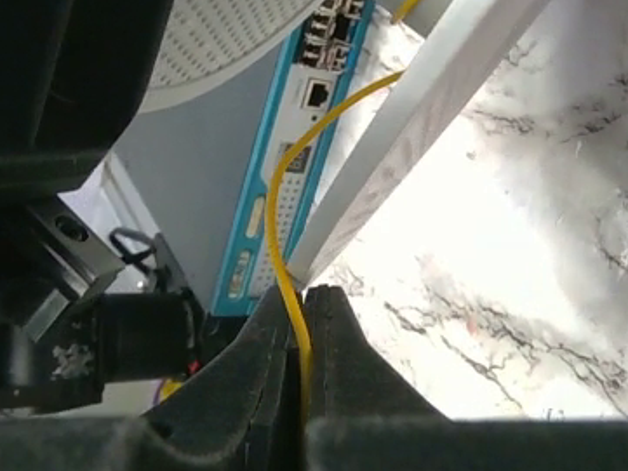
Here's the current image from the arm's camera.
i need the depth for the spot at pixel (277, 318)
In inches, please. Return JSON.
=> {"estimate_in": 4.7}
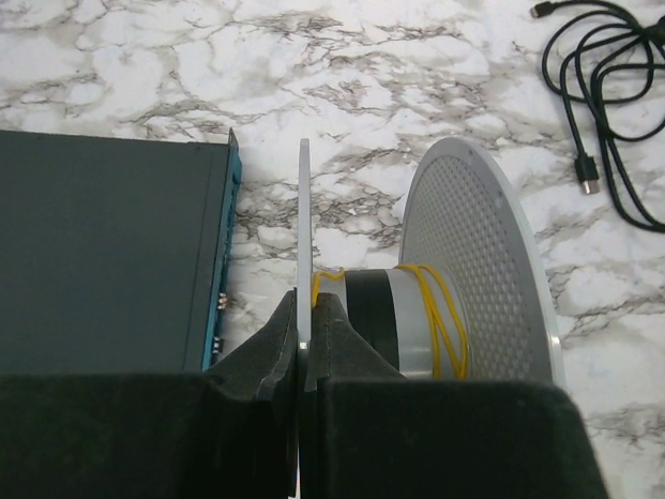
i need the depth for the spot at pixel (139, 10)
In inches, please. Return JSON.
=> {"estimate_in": 19.3}
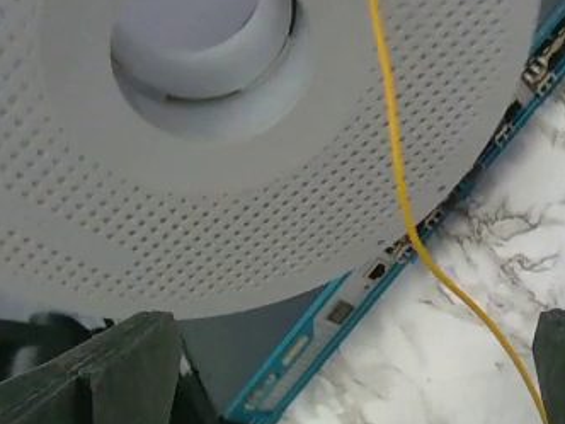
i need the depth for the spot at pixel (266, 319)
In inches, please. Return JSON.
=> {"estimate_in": 17.3}
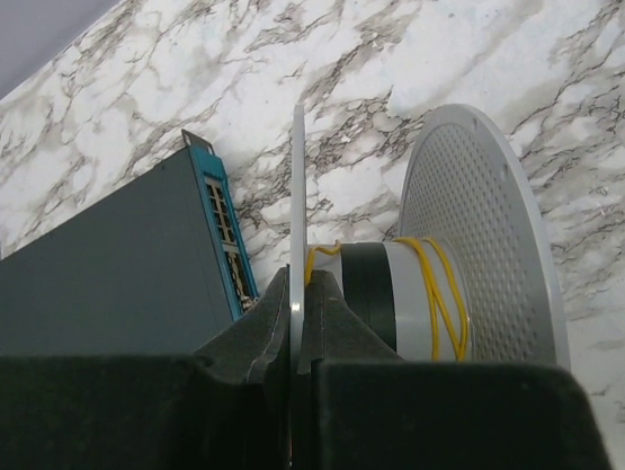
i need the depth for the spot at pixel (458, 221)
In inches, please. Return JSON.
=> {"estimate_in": 6.6}
